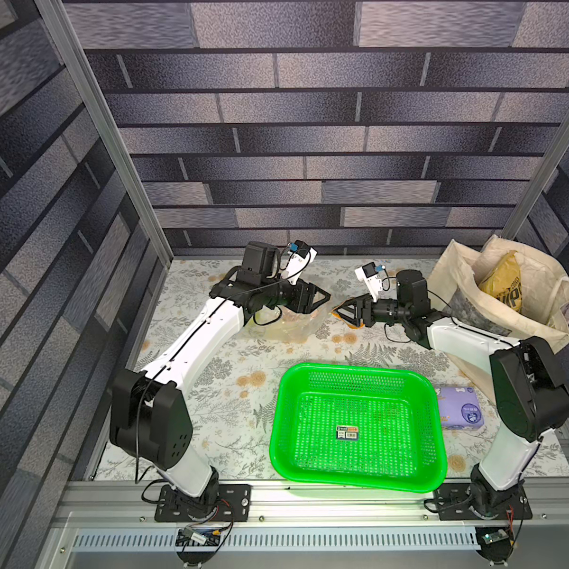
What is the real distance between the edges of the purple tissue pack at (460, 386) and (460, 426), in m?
0.096
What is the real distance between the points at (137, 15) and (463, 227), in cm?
106.4
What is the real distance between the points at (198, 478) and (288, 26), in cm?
93.6
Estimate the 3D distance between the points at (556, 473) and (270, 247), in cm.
83.5
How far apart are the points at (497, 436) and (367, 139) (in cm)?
77.5
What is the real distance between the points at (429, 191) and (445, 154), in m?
0.123
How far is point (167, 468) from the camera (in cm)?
46.6
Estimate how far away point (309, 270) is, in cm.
119.9
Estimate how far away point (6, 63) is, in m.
0.614
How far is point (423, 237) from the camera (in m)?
1.220
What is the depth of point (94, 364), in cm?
86.9
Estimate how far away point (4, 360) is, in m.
0.611
